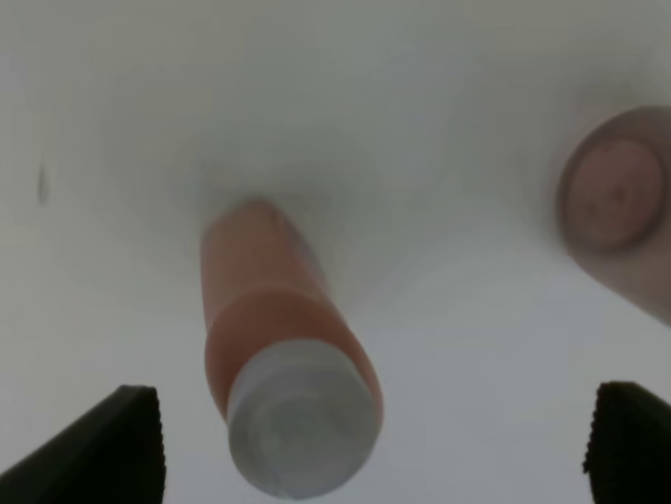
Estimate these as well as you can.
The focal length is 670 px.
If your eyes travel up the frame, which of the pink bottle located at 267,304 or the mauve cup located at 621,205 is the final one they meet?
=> the mauve cup
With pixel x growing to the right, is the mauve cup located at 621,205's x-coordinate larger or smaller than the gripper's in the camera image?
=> larger
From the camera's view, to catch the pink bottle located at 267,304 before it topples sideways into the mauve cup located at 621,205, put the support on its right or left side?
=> right
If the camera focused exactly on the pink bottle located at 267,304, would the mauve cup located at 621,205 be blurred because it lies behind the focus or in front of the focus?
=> behind the focus
